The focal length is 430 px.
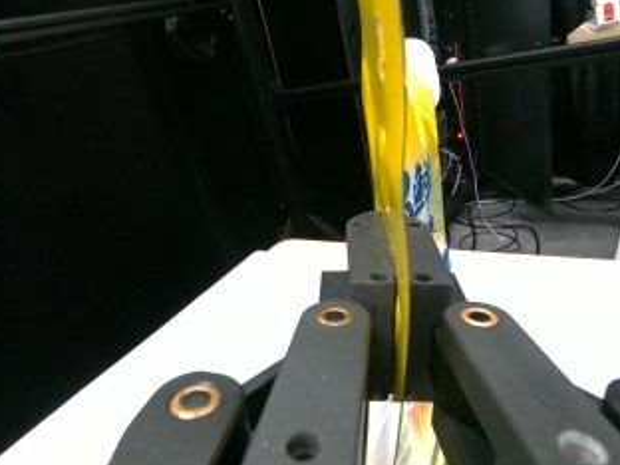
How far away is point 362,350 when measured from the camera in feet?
0.208

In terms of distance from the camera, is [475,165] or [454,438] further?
[475,165]

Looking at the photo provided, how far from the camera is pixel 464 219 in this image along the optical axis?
184.2 centimetres

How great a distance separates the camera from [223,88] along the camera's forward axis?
134.5cm

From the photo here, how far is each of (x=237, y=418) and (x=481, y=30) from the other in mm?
1868

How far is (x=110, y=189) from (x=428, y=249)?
1143mm

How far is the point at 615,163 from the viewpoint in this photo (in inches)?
62.24

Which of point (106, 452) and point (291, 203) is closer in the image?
point (106, 452)

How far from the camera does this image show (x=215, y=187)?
134.9 centimetres

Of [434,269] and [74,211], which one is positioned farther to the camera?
[74,211]

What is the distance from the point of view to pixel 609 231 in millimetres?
1476

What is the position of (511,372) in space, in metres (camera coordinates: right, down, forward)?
(0.027, 0.019, 0.056)

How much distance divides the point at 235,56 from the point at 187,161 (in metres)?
0.368

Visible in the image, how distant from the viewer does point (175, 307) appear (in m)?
1.270

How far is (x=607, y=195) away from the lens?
5.407 feet

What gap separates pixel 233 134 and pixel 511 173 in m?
1.071

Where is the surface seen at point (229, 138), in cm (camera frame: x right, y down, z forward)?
(-24.8, -29.5, 137.4)

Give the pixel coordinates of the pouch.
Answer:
[382,114]
